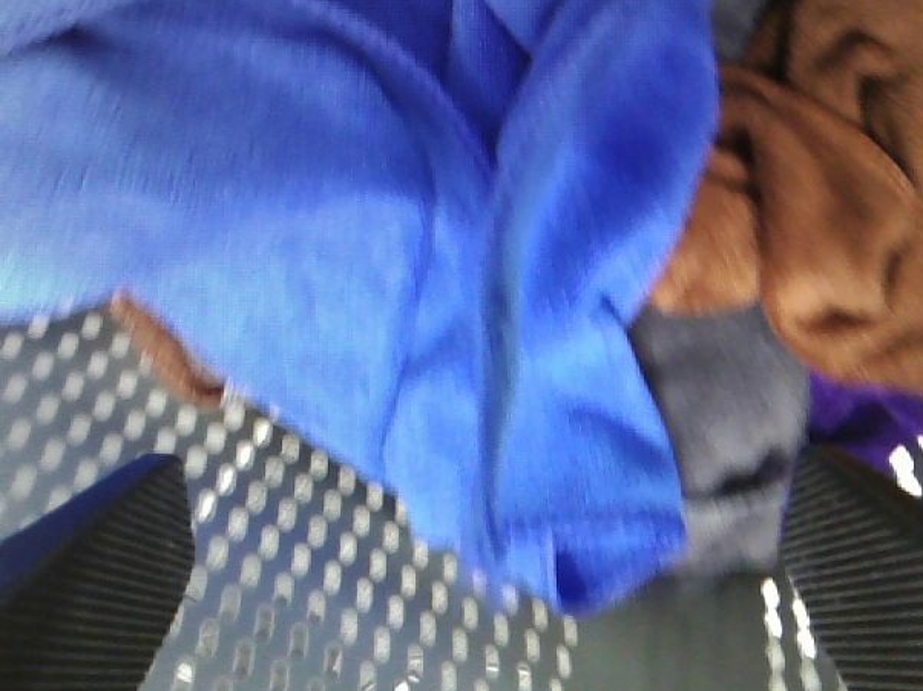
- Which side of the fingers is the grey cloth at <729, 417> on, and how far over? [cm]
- Roughly 6 centimetres right for the grey cloth at <729, 417>.
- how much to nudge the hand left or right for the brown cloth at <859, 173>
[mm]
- Roughly 86 millimetres right for the brown cloth at <859, 173>.
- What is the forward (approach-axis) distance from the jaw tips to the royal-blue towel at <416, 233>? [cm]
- The royal-blue towel at <416, 233> is 7 centimetres ahead.
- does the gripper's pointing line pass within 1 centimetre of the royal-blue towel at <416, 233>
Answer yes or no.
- No
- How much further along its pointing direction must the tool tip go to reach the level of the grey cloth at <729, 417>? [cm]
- The grey cloth at <729, 417> is 7 centimetres ahead.
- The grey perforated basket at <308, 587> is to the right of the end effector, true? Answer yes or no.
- No
